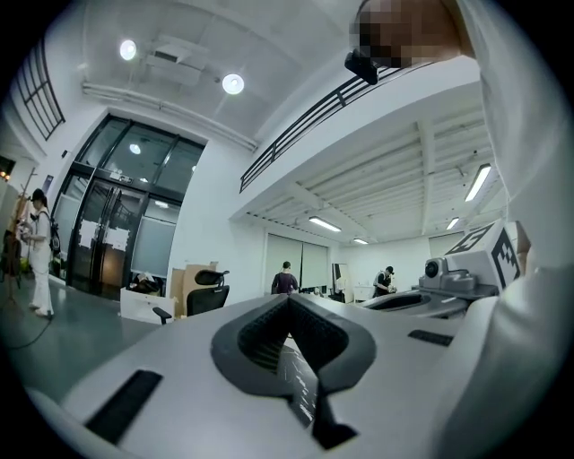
The range from the camera to pixel (242, 275) is 3.3m.
Pixel (186, 162) lies at roughly 3.1m from the camera.
The actual distance between pixel (186, 162) and pixel (275, 129) is close to 2.7m.
The estimated depth of pixel (201, 266) from the camera is 2.7m.
Pixel (247, 253) appears at a camera distance of 3.6m.
From the viewpoint, pixel (275, 129) is farther than pixel (291, 119) by approximately 0.5m.
